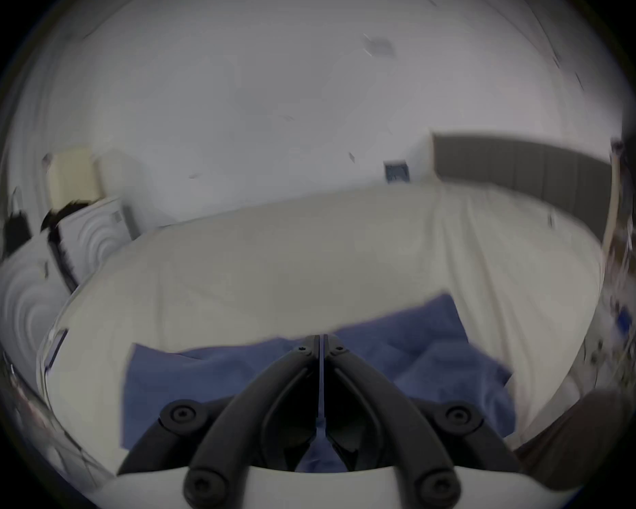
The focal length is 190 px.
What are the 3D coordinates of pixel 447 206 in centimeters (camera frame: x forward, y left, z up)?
(63.9, -51.1, 19.0)

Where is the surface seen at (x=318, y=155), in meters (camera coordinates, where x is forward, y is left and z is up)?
(1.048, -0.001, 0.586)

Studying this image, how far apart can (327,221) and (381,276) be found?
1.166 feet

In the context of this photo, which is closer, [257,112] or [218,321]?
[218,321]

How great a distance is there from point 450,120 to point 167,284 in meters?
1.848

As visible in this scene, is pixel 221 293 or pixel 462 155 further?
pixel 462 155

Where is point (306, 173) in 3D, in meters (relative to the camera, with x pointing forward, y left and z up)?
(1.087, 0.069, 0.483)

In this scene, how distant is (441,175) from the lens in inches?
40.18

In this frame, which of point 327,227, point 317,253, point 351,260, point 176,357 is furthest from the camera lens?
point 327,227

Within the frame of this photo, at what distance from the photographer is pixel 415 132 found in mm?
1030

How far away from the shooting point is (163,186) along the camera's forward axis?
96.8cm

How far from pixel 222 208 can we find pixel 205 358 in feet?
3.517

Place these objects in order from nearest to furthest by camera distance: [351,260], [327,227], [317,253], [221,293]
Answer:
[221,293] → [351,260] → [317,253] → [327,227]

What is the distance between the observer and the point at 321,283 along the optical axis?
1.149 feet

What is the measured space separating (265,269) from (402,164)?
116.5 centimetres

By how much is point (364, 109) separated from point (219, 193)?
3.380ft

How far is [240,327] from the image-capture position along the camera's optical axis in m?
0.271

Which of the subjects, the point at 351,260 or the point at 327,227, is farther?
the point at 327,227

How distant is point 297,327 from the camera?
26.7 centimetres

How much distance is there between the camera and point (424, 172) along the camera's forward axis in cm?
115.7

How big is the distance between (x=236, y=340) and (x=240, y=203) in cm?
102.8

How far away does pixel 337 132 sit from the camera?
100.1cm

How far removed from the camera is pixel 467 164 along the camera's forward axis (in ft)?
2.548
